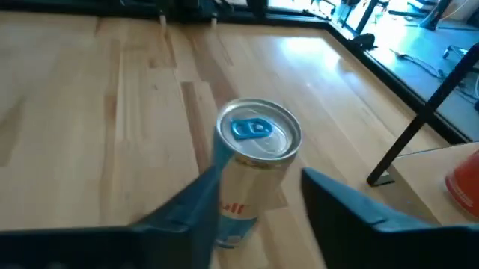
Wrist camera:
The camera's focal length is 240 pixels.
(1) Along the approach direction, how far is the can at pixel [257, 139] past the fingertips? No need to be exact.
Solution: 4 centimeters along the approach axis.
